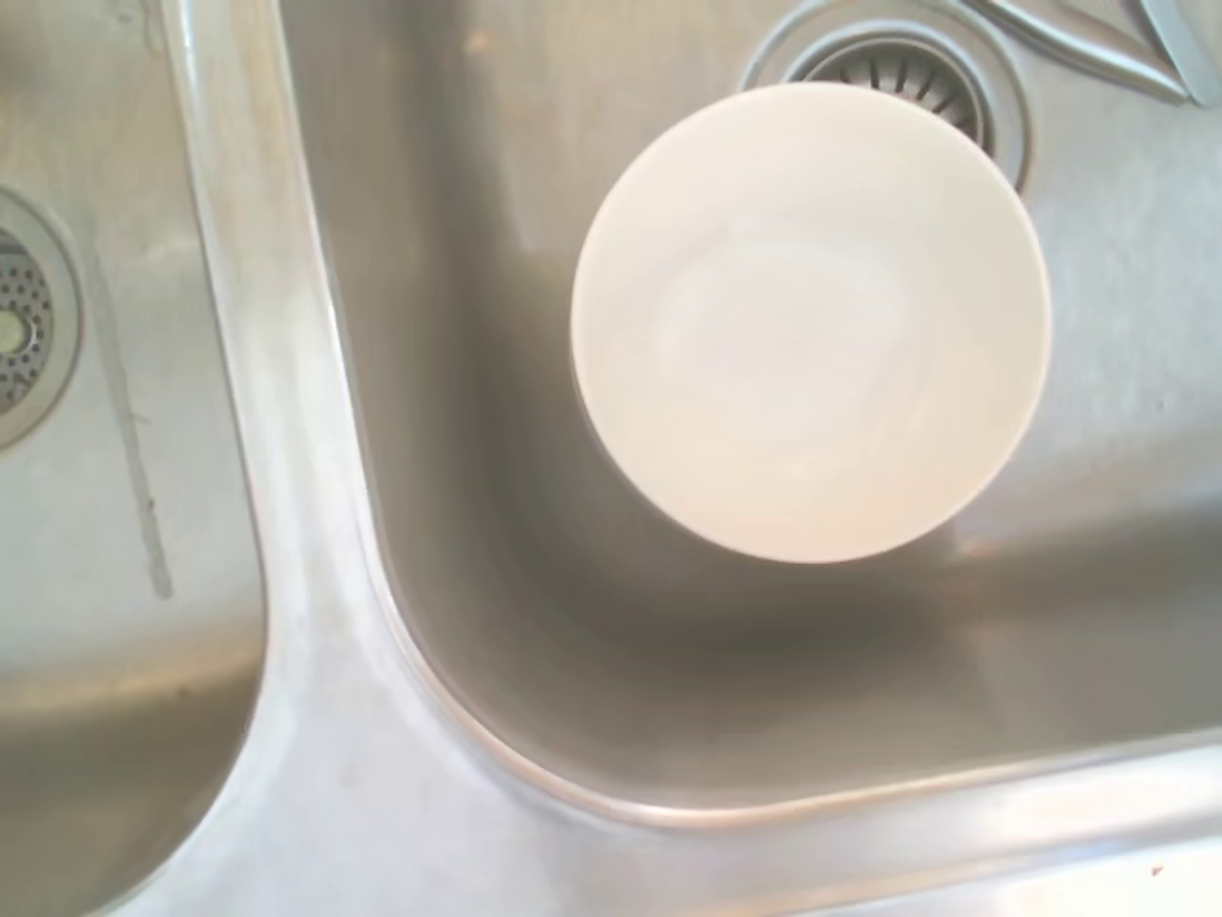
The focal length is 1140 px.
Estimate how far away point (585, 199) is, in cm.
46.4
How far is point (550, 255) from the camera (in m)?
0.465
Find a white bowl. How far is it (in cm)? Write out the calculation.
Location: (812, 321)
Endpoints: (571, 322), (1051, 322)
Apparent size = 1051 − 571 = 480 px
Real size ≈ 15.1 cm
Distance from the camera = focal length × real size / apparent size = 1140 × 15.1 / 480 = 35.9 cm
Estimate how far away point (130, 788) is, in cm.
41.6
